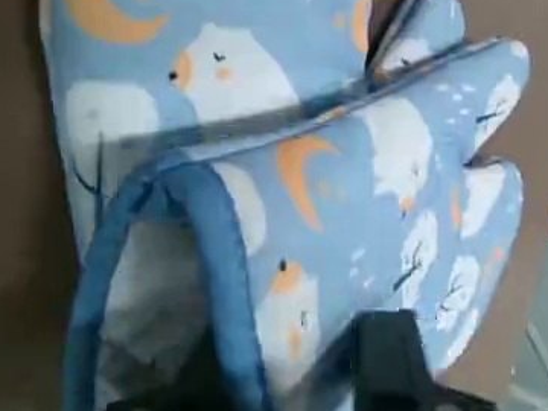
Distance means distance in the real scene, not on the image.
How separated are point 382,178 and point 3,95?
9.6 centimetres

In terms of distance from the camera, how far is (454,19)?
229 mm

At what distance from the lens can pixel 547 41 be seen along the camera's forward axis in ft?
1.050

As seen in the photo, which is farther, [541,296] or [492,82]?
[541,296]

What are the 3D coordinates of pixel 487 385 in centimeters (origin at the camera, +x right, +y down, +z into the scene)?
(16.4, 13.9, 44.5)

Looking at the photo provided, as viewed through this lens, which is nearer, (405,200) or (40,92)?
(40,92)

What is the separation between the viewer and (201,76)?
0.153 m

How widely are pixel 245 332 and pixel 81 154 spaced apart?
0.060 meters

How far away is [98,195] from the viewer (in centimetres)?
14.9

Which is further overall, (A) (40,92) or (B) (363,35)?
(B) (363,35)

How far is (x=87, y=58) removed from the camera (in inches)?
5.28

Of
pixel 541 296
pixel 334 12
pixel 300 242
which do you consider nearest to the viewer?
pixel 300 242

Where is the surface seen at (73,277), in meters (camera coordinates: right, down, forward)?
(-0.056, 0.020, 0.178)

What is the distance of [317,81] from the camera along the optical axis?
185 mm

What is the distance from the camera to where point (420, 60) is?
0.220 meters

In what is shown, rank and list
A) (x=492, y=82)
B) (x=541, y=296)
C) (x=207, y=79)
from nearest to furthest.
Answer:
(x=207, y=79) < (x=492, y=82) < (x=541, y=296)

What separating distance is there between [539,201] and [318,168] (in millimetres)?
308

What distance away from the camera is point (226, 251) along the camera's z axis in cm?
11.5

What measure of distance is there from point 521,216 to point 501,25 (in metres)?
0.150

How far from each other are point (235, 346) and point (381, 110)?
0.085m

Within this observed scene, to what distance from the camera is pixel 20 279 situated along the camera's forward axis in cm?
16.7

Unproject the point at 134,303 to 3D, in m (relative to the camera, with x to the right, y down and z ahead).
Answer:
(-0.030, 0.022, 0.138)

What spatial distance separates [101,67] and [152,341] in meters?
0.063
